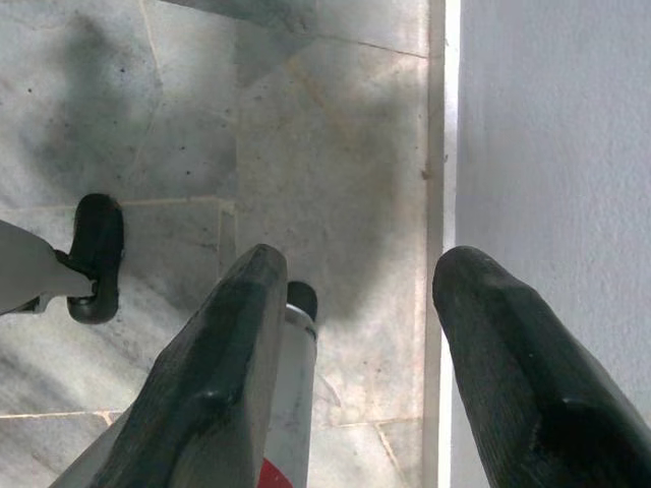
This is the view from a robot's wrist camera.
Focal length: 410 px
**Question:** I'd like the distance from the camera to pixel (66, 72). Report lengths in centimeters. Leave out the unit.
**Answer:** 62.7

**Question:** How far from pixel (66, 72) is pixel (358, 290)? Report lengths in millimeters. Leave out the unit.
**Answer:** 558

